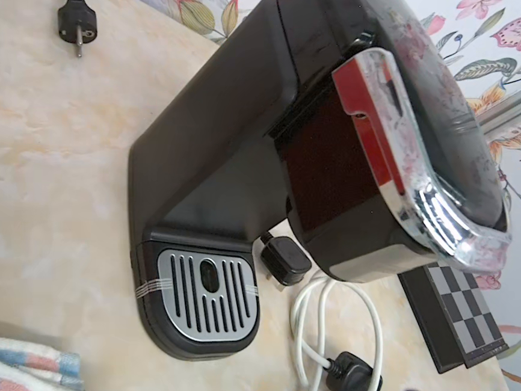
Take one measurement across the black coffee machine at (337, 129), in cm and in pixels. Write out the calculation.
Real size ≈ 24.7 cm
Endpoints: (128, 195), (460, 92)
Apparent size = sqrt((460 - 128)^2 + (195 - 92)^2) = 348 px
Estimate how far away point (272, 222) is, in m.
0.357
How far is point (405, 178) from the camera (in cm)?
17.2
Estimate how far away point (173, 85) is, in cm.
47.3
